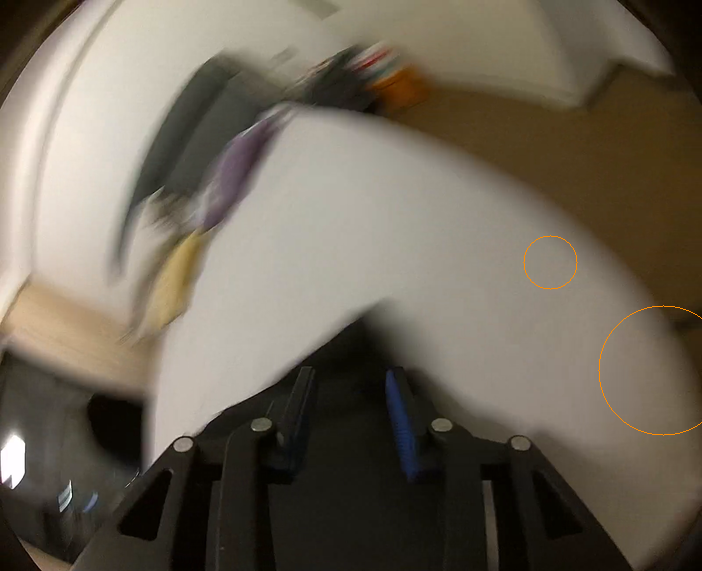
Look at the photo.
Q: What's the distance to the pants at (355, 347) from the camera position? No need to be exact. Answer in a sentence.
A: The depth is 6 inches.
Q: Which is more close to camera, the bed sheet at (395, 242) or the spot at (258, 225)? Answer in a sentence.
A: The bed sheet at (395, 242) is nearer.
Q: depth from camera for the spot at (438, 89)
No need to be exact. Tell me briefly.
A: Roughly 39 inches.
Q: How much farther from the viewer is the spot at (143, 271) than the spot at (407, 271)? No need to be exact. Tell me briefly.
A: Roughly 38 inches.
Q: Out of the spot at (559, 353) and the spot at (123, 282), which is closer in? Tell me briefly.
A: The spot at (559, 353), by the look of it.
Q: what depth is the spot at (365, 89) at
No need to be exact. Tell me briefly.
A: Looks like 45 inches.
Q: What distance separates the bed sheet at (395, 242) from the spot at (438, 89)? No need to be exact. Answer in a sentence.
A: They're about 55 inches apart.
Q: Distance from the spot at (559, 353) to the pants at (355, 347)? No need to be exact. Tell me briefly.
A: About 4 inches.
